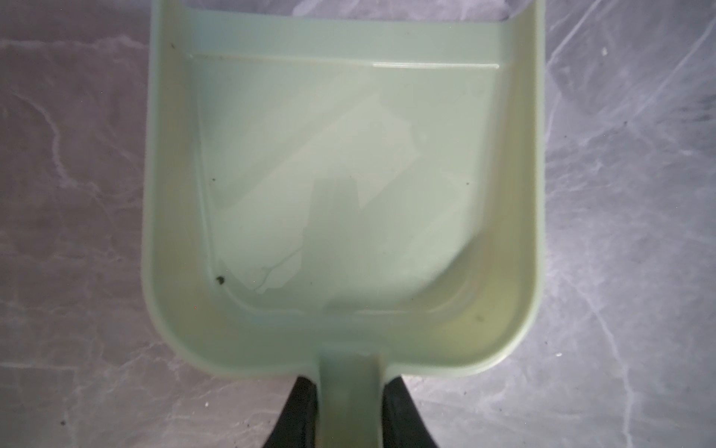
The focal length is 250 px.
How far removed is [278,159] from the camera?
0.097 metres

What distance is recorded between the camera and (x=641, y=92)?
0.313 feet

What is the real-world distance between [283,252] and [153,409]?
104mm

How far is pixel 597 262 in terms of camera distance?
0.341ft

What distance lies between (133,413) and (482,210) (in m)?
0.184

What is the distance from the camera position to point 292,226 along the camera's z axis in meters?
0.098

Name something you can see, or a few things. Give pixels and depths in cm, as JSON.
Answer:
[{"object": "pale green dustpan", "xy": [349, 174], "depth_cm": 9.7}]

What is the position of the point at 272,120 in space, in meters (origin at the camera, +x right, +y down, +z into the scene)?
(-0.029, -0.035, 0.096)

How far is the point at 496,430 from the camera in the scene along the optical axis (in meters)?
0.115

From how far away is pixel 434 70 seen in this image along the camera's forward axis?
0.094 metres

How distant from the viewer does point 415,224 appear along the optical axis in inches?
3.86

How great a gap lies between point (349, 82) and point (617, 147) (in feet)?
0.352

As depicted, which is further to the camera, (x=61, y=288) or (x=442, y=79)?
(x=61, y=288)

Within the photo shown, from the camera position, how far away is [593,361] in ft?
0.359

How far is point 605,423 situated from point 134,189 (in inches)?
9.05

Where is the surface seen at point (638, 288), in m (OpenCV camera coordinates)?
(0.121, 0.027, 0.105)
